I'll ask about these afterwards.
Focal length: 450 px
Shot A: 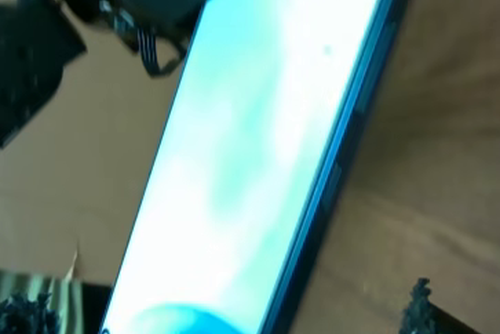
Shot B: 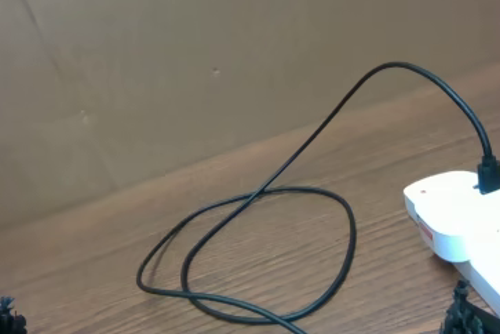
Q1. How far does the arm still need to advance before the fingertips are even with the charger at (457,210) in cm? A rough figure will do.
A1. 18

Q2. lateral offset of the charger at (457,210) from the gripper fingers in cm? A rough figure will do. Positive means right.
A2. 15

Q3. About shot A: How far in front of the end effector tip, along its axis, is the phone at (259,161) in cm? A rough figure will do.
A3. 2

